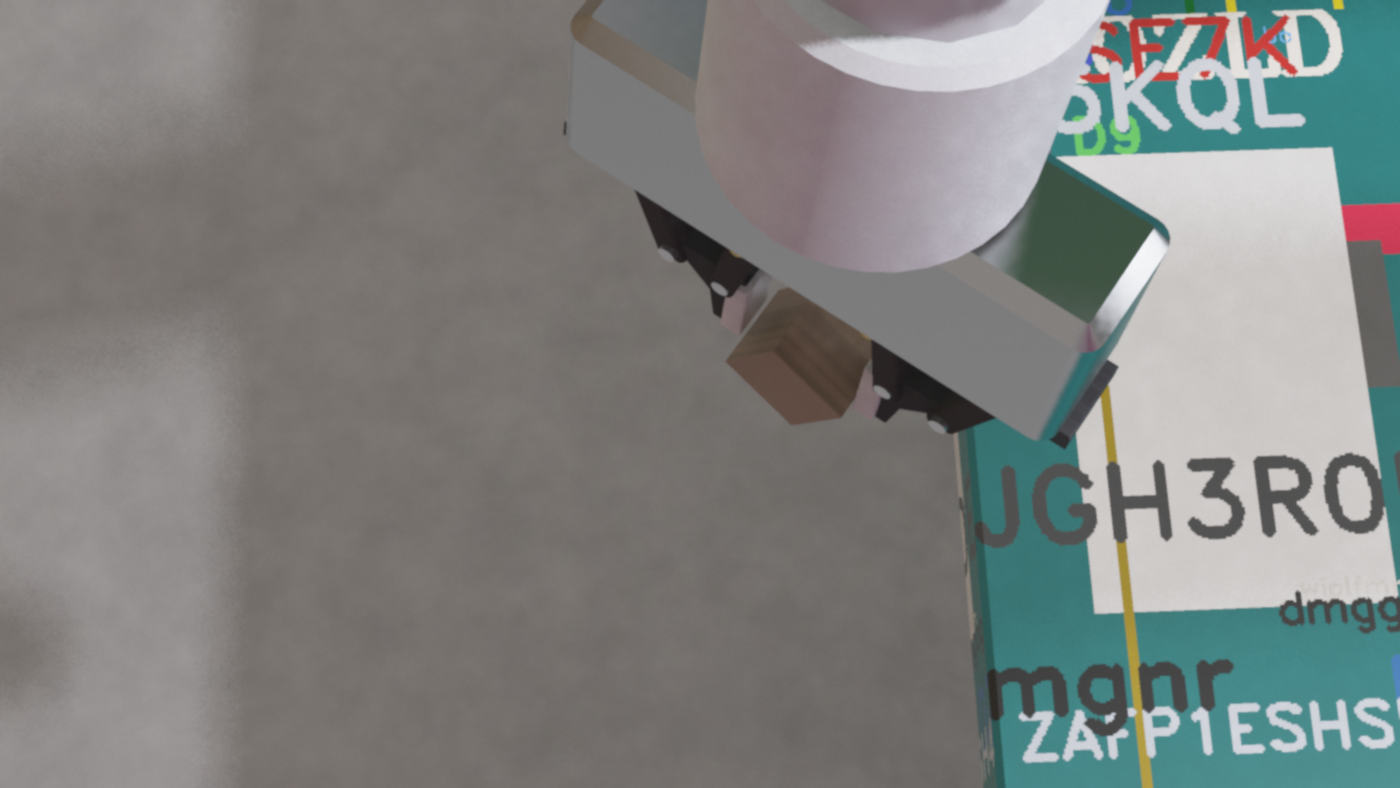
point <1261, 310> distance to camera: 704 mm
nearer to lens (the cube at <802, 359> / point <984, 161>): point <984, 161>
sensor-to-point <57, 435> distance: 1579 mm
